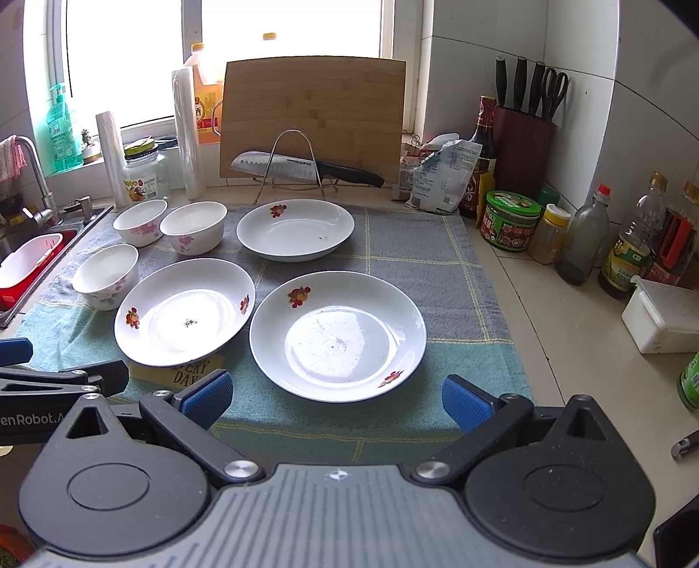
<question>From the camera's point of view, which is nearer: the spot at (488, 213) or the spot at (115, 307)?</question>
<answer>the spot at (115, 307)</answer>
<question>Which one is closer up, the spot at (227, 240) or the spot at (433, 326)?</question>
<answer>the spot at (433, 326)</answer>
<question>What's the distance between the spot at (289, 135) and the spot at (320, 21)?</question>
<answer>374 mm</answer>
<question>is the spot at (511, 323) nearer to camera compared to the spot at (289, 135)
True or false?</question>
<answer>true</answer>
<question>I'd like the distance from the camera to the spot at (320, 21).</question>
<answer>578 mm</answer>
<question>I need the actual distance from the spot at (433, 326) to the spot at (488, 213), not the on-screen one.</question>
<answer>274 mm</answer>
